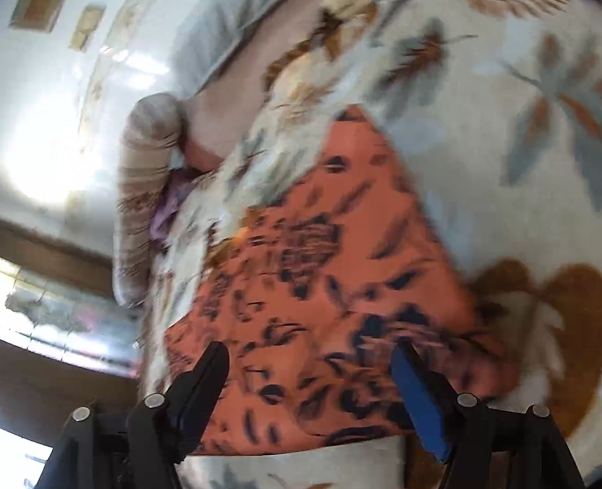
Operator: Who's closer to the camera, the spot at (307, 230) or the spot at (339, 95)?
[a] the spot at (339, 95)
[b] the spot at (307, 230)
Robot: b
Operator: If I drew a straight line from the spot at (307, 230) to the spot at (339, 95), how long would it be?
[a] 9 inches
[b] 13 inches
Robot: a
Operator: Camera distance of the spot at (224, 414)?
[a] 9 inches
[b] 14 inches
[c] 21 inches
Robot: a
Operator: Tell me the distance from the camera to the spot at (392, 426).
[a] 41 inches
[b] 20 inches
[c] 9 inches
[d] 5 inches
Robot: d
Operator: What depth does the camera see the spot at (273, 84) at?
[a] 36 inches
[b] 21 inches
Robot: b
